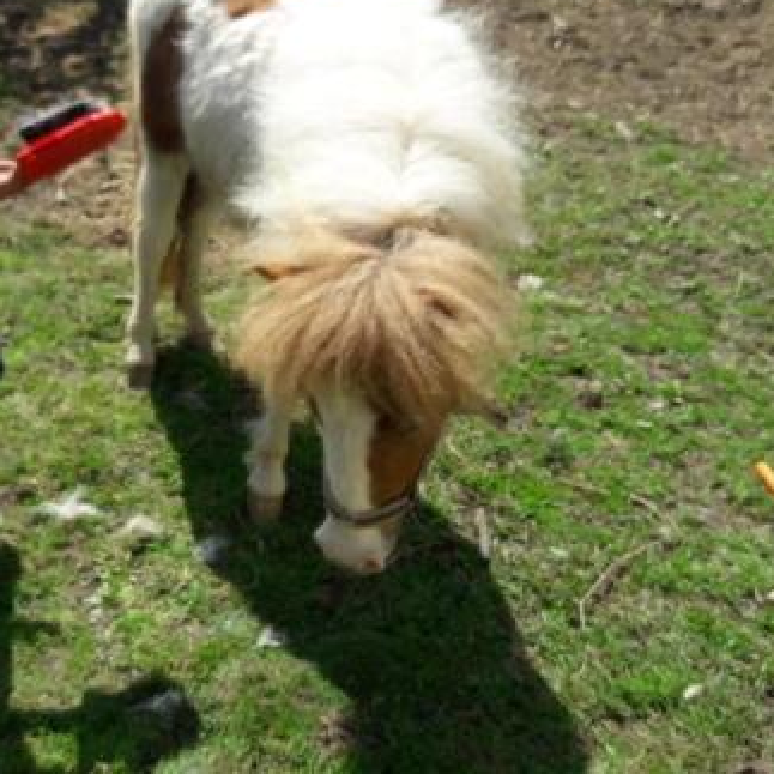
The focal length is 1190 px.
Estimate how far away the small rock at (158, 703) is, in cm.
341.9
